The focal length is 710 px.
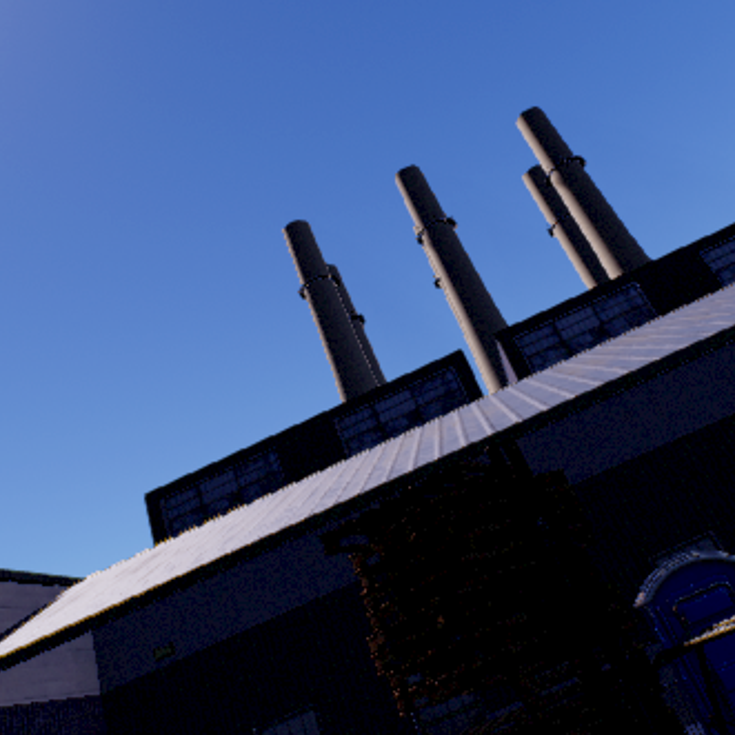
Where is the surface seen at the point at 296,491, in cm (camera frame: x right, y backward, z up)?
(-159, -1638, -270)

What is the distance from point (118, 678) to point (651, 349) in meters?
14.5

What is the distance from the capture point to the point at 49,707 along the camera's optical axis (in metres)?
16.2

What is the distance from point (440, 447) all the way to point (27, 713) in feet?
34.3

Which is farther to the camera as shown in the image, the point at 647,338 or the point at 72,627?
the point at 647,338

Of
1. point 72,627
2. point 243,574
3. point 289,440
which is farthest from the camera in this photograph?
point 289,440

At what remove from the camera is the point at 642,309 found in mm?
20839

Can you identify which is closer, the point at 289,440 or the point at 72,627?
the point at 72,627

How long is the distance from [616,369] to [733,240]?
37.9ft

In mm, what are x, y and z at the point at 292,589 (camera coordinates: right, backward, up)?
(-1801, -17679, -5196)

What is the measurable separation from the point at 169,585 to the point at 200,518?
1056 centimetres

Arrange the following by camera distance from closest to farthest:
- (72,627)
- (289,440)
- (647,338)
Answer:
(72,627), (647,338), (289,440)

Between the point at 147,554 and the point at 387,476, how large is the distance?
8.55 metres

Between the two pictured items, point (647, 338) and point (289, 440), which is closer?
point (647, 338)

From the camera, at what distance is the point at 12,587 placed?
54.1 ft

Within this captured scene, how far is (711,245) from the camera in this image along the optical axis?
20.8 m

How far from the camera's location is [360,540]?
17626 millimetres

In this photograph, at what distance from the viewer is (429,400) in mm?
21623

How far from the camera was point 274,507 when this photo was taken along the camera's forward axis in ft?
50.5

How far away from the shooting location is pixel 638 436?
16.7 metres

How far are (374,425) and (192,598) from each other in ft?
22.9

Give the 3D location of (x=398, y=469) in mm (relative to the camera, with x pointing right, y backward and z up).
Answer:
(533, -12397, -1677)

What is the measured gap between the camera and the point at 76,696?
17.2m
